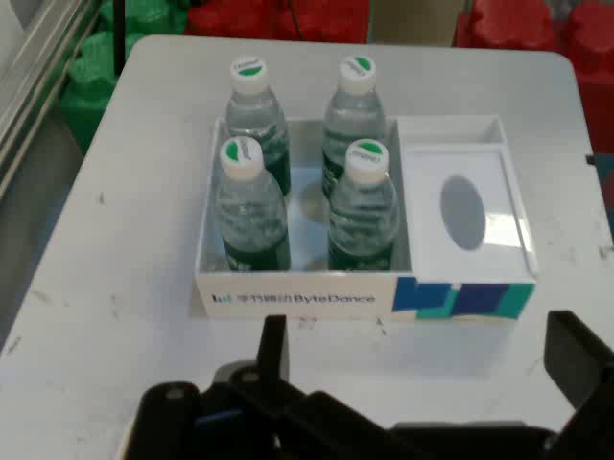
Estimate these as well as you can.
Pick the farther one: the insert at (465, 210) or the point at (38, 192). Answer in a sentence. Of the insert at (465, 210) and the point at (38, 192), the more remote from the camera is the point at (38, 192).
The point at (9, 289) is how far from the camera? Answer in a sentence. The distance from the camera to the point at (9, 289) is 0.926 m.
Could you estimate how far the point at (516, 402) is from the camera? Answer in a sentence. In this image, the depth of the point at (516, 402) is roughly 0.512 m.
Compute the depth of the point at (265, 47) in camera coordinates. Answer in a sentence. From the lens, the point at (265, 47) is about 0.814 m away.
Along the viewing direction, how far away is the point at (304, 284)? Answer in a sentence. Relative to the camera, the point at (304, 284) sits at a depth of 0.516 m.
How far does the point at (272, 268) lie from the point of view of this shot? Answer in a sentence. Seen from the camera, the point at (272, 268) lies at a depth of 0.529 m.
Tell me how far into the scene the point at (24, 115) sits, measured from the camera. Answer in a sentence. The depth of the point at (24, 115) is 0.795 m.
